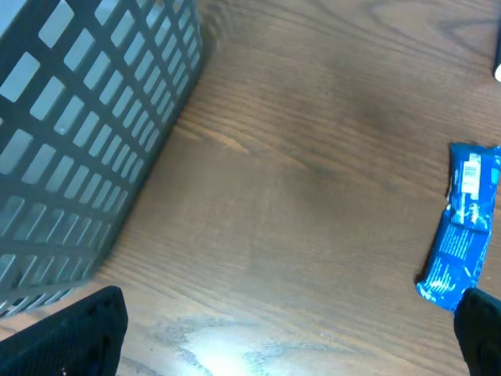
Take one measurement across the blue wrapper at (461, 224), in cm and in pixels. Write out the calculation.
Physical size ≈ 19.0 cm
Edge pixels: (442, 307), (481, 146)
Apparent size = √((481 − 442)² + (307 − 146)²) = 166 px
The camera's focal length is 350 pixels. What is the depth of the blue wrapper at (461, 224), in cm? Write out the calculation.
Depth = focal length × physical size ÷ apparent size = 350 × 19.0 ÷ 166 = 40.1 cm
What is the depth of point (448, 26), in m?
0.472
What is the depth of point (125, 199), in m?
0.364
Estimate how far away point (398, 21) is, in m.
0.473
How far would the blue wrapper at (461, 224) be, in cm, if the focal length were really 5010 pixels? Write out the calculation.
Depth = focal length × physical size ÷ apparent size = 5010 × 19.0 ÷ 166 = 573.4 cm
